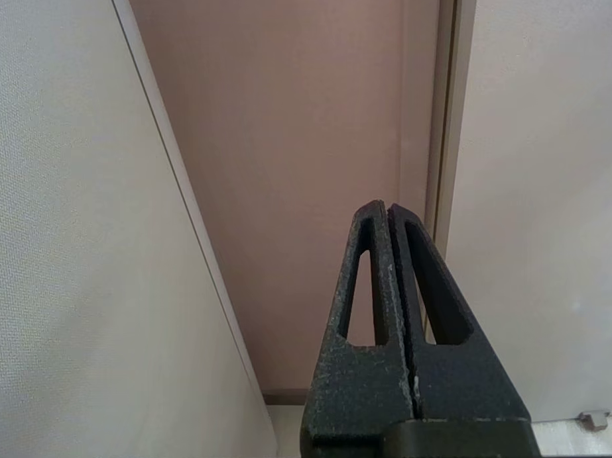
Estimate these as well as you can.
**Let me know the depth of the small door stop at (594,419). Report lengths in cm. Answer in JSON.**
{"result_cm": 73.6}

**Let me know the depth of the surface at (183,329). Report lengths in cm. Answer in JSON.**
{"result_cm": 40.8}

**Let me know the depth of the surface at (483,126). Report lengths in cm. Answer in JSON.**
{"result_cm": 43.4}

**Let me know the depth of the surface at (34,92). Report lengths in cm. Answer in JSON.**
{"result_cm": 24.9}

**Let me know the depth of the surface at (551,239). Report lengths in cm. Answer in JSON.**
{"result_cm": 50.9}

